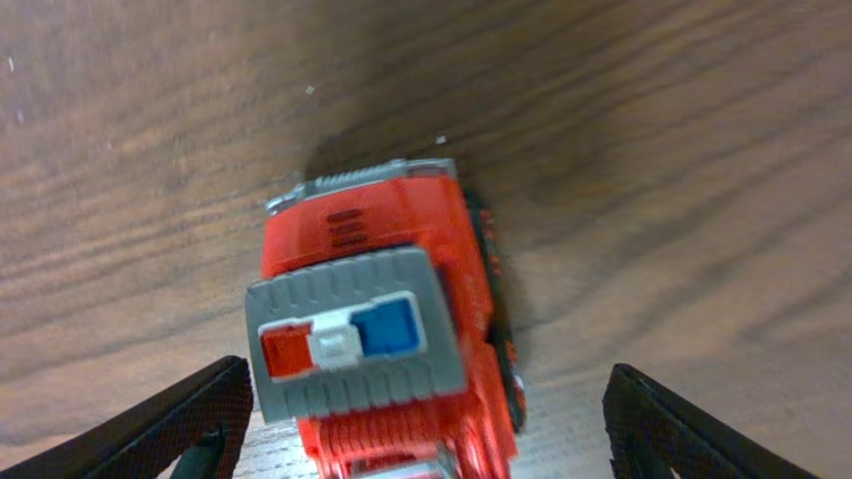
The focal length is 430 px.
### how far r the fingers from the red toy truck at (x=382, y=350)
1.3 cm

